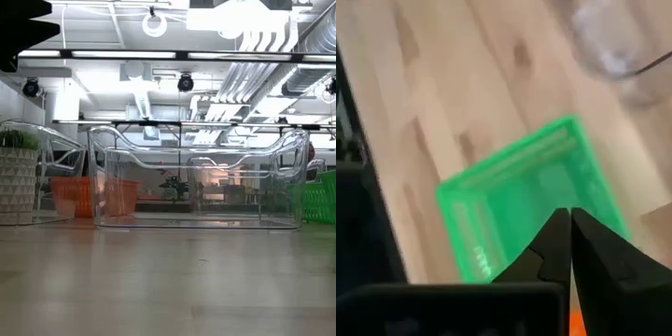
How far must the jaws travel forward to reach the level of the green basket at pixel (517,215), in centimetres? Estimated 18.5 cm.
Lateral offset, tool tip to the green basket at pixel (517,215), in centimetres? It's 3.7 cm to the left.
